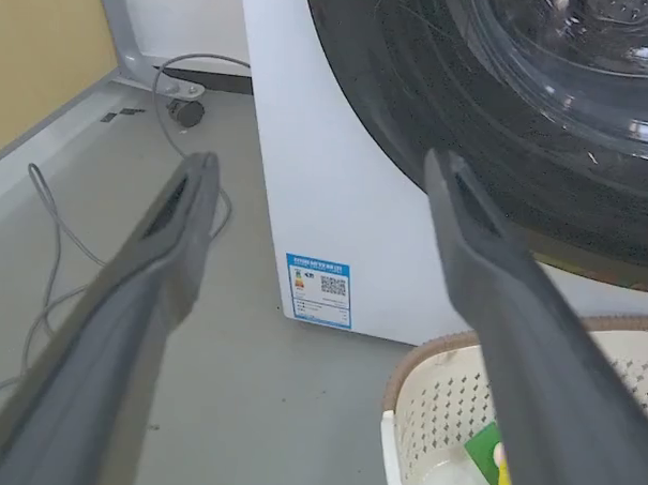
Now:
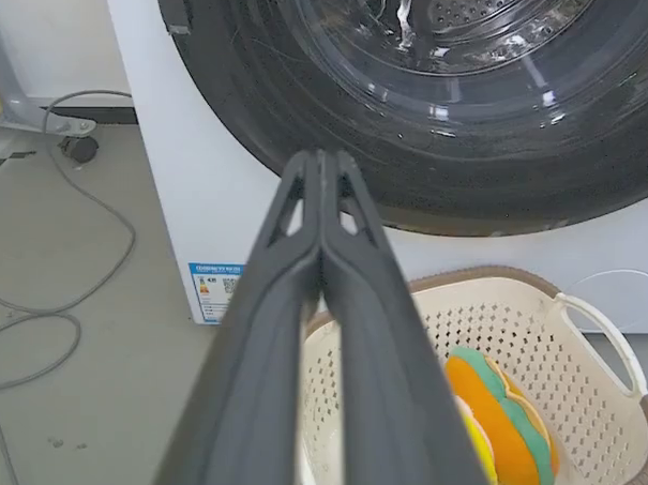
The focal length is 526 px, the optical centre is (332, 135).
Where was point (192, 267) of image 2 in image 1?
[289, 257]
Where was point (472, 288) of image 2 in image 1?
[621, 340]
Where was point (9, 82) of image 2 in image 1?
[126, 38]
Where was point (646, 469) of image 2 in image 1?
out of view
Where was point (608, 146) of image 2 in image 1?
out of view
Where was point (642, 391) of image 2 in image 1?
out of view
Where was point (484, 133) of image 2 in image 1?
out of view
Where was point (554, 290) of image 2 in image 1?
out of view
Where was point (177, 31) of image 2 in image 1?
out of view
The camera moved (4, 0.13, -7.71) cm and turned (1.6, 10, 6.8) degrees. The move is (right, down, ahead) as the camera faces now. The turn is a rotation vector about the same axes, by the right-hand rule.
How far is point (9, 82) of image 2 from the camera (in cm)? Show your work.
Same point in image 1: (126, 38)
Lens distortion: small
Corrected for the turn = (126, 38) rotated by (-1.6, -10, -6.8) degrees = (2, 78)
Shift in x = 2 - 9 = -7 px, too small to triangulate
Depth ≈ 107.9 cm
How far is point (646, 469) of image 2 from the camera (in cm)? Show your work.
Same point in image 1: out of view, so can't triangulate
Depth ≈ 38.9 cm
